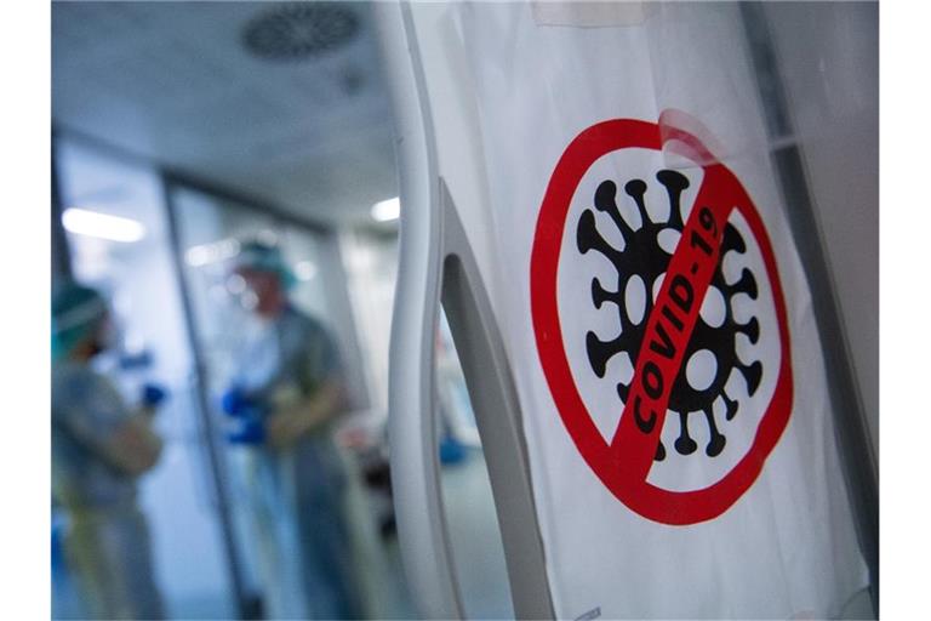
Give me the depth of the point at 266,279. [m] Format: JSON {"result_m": 4.32}
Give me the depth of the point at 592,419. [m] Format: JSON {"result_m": 1.79}
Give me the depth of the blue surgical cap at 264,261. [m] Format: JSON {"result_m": 4.45}
